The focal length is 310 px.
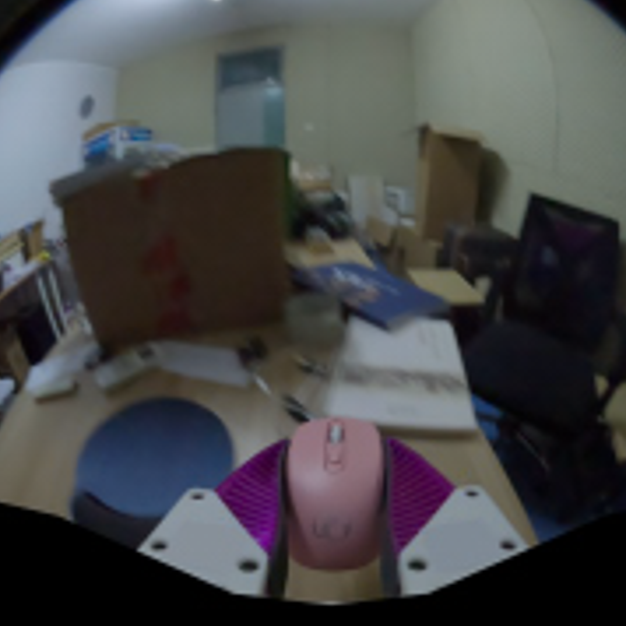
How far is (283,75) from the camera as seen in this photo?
2858 mm

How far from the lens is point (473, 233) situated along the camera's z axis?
1.51 m

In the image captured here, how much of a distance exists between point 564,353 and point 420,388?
2.884 ft

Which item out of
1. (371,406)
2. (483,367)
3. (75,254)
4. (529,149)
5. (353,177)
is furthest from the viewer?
(353,177)

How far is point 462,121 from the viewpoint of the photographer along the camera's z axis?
6.442 ft

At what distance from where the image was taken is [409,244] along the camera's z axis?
2284 mm

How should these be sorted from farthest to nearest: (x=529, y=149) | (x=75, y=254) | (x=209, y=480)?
(x=529, y=149), (x=75, y=254), (x=209, y=480)

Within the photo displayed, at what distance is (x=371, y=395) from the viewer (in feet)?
1.18

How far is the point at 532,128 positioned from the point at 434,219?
0.97 m

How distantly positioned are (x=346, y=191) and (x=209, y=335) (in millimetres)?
3317

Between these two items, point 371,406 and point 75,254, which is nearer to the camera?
point 371,406

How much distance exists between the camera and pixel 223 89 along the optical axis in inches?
115.46

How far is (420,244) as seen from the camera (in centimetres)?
208.6

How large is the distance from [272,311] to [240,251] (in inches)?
4.94

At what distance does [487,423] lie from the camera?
1132 millimetres

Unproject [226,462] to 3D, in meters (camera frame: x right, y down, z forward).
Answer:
(-0.095, 0.159, 0.294)

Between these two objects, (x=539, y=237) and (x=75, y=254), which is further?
(x=539, y=237)

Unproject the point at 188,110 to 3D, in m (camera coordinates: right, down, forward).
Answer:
(-1.630, -2.590, 3.034)

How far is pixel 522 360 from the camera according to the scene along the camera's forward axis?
0.81 metres

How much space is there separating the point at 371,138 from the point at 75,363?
3664 mm

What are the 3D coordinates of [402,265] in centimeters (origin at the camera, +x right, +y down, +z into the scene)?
(73.8, -40.0, 246.0)

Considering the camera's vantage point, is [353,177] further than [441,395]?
Yes

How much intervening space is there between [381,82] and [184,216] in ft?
12.19
